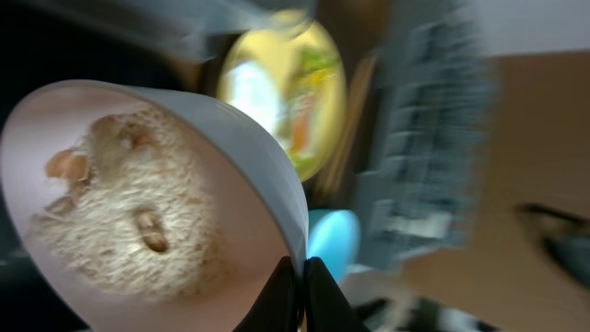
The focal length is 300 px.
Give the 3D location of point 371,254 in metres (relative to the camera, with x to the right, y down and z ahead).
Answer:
(0.117, 0.140, 0.471)

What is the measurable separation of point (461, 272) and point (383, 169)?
659 millimetres

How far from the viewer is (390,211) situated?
46.9cm

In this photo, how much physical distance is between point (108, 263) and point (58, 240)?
2.2 centimetres

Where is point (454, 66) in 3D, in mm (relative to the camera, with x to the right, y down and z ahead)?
(318, -200, 599)

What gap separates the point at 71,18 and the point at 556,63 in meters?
1.10

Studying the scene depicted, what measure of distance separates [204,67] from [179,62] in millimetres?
23

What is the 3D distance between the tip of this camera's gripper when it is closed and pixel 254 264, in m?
0.04

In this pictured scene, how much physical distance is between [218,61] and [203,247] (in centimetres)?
19.2

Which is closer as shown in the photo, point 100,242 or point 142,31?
point 100,242

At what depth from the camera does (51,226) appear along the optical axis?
12.4 centimetres

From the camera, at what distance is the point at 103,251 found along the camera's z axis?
13.0 cm

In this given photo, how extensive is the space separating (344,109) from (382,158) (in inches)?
4.11

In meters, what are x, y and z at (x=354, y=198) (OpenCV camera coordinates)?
(0.096, 0.054, 0.500)

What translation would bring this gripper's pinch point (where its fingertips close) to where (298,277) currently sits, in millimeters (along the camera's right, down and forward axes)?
(1, -4, -16)

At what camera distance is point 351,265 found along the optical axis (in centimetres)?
48.9

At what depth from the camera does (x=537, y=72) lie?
85.7cm

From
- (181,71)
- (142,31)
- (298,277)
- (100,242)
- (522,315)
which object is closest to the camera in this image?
(298,277)

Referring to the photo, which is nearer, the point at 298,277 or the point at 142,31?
the point at 298,277

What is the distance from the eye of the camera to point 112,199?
0.13m

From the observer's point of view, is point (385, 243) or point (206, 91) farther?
point (385, 243)

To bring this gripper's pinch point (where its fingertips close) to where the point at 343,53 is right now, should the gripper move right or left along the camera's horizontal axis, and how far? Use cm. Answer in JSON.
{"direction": "right", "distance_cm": 6.6}

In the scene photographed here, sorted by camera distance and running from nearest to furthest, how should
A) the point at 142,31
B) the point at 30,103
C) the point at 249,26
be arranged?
the point at 30,103 < the point at 142,31 < the point at 249,26

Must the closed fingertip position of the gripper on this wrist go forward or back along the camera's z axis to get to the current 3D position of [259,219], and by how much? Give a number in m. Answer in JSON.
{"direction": "forward", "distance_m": 0.028}

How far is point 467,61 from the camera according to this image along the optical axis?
0.62 metres

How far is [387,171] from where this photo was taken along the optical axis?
0.47 m

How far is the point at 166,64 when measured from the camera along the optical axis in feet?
0.79
